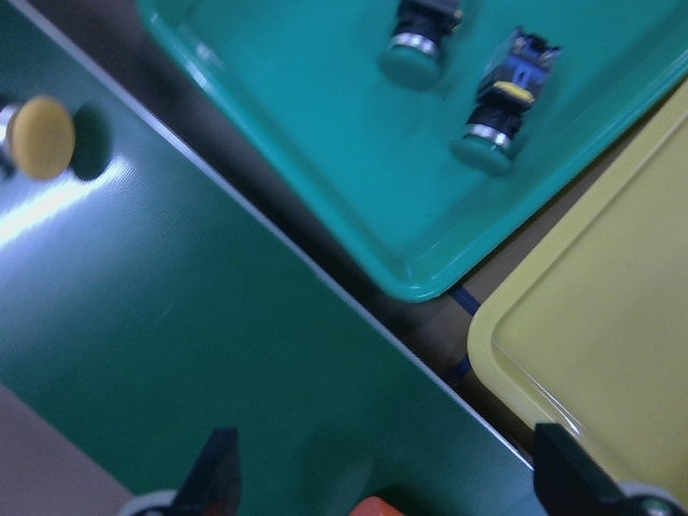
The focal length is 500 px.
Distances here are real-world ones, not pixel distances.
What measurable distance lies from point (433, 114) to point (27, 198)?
9.09 inches

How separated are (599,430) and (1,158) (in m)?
0.386

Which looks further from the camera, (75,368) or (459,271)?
(459,271)

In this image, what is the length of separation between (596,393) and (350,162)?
0.224 m

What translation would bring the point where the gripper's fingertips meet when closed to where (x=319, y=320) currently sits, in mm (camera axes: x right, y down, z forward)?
(-25, -26, 92)

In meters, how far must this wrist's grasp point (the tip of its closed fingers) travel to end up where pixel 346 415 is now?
0.100

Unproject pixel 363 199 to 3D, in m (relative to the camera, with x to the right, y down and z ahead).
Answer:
(0.011, -0.037, 0.316)

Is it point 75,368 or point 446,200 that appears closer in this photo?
point 75,368

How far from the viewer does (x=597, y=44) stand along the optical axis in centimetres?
31.8

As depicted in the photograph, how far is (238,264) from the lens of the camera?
0.812 ft

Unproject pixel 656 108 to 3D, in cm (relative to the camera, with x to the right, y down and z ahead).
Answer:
(19.0, -9.2, 30.5)

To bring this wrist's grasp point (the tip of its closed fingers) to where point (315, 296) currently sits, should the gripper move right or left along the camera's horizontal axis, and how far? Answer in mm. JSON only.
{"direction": "left", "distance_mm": 27}

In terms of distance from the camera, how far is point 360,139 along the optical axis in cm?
31.3

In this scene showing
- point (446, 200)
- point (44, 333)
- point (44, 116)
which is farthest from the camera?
point (446, 200)

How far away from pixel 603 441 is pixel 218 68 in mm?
347

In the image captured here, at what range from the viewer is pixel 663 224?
1.074 ft

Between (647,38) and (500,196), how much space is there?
141mm

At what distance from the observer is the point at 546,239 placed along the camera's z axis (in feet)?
0.971

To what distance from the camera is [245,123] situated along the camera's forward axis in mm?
285

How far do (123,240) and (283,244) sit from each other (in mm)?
78

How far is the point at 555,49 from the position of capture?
0.285m

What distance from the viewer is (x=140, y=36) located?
303 mm

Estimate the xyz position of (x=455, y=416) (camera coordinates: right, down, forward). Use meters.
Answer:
(0.056, 0.082, 0.259)

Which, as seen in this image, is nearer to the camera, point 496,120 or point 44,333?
point 44,333

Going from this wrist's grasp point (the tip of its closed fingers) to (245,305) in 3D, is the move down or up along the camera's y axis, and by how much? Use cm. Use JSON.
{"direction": "up", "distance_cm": 3.4}

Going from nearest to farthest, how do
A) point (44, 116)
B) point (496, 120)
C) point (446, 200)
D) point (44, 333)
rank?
point (44, 116), point (44, 333), point (496, 120), point (446, 200)

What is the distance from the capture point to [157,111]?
0.307m
